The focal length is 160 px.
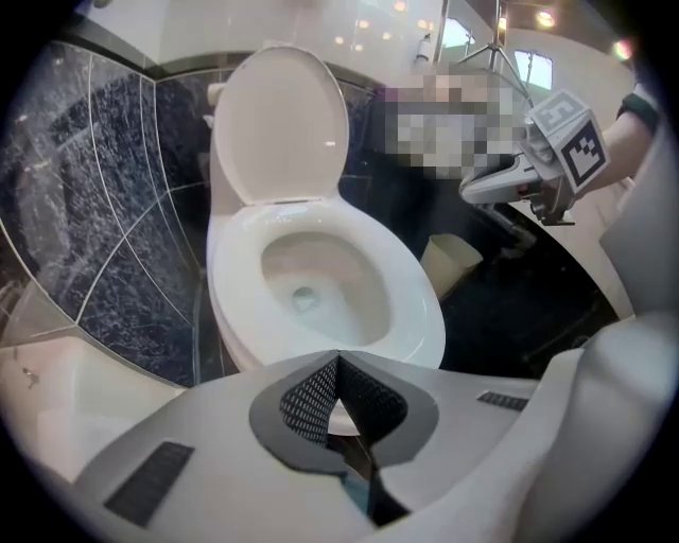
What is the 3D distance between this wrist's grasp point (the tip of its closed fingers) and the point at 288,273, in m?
0.38

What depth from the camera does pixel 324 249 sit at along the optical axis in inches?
16.97

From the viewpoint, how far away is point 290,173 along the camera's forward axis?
38.2 cm

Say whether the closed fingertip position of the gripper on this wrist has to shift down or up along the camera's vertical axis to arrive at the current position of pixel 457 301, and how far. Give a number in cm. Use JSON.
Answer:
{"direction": "down", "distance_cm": 9.8}

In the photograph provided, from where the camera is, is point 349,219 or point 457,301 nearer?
point 349,219

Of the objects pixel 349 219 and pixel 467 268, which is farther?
pixel 467 268

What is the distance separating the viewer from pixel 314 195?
43.8 centimetres

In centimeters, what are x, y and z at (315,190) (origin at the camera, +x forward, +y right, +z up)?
(43.3, -5.9, 22.9)

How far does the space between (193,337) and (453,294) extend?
1126 millimetres

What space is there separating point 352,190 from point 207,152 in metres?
0.67

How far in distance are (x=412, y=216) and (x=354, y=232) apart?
613 millimetres

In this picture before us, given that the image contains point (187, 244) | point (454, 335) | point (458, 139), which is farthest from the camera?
point (454, 335)

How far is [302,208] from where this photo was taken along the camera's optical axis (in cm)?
38.6

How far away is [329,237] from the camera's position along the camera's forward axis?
40.5 cm

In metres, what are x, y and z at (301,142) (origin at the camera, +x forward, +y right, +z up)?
(0.355, -0.090, 0.337)

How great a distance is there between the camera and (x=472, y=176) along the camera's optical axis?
0.16 m

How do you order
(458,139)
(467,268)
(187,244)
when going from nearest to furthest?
1. (458,139)
2. (467,268)
3. (187,244)

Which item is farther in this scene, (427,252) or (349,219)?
(427,252)

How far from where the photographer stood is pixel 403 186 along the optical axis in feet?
2.55

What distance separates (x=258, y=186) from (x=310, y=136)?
194 millimetres

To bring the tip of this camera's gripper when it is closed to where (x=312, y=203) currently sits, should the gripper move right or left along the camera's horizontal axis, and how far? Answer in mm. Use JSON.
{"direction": "left", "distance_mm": 70}

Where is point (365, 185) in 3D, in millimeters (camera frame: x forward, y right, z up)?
(795, 158, 454)

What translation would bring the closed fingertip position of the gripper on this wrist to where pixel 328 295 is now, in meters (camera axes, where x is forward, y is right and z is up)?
(0.353, -0.030, -0.023)

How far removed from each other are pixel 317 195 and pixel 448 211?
62.9 cm

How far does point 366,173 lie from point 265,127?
1.898 ft

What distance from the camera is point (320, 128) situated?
35.4cm

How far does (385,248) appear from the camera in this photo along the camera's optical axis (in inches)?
13.72
